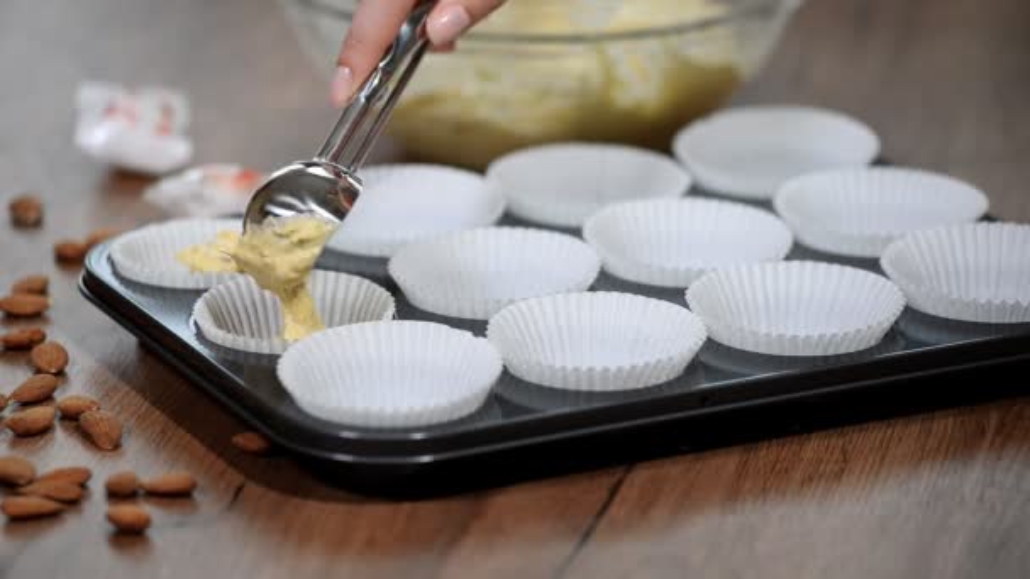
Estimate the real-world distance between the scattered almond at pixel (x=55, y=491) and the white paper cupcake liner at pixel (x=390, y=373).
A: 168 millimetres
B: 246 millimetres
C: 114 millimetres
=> C: 114 millimetres
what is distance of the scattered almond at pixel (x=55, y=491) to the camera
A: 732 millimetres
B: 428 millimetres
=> A: 732 millimetres
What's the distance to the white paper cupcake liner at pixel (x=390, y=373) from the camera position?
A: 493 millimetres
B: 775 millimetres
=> B: 775 millimetres
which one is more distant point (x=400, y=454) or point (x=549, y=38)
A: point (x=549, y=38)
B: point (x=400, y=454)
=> A: point (x=549, y=38)
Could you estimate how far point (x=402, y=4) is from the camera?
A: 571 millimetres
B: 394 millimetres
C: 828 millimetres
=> C: 828 millimetres
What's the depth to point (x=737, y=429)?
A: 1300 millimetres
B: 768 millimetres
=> B: 768 millimetres
